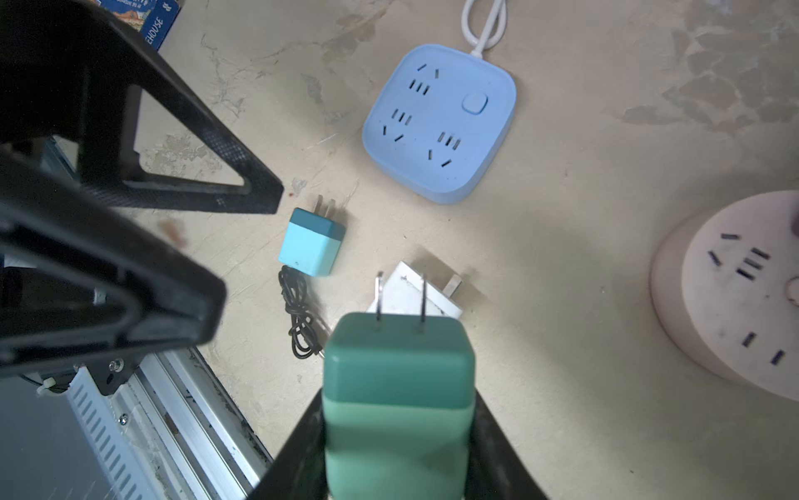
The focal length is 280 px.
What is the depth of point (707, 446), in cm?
16.4
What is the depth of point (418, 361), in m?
0.071
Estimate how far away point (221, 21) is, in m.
0.331
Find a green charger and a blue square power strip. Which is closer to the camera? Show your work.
Green charger: at (398, 391), depth ≈ 7.1 cm
Blue square power strip: at (437, 123), depth ≈ 20.4 cm
Depths: 7.1 < 20.4
Closer to the camera: green charger
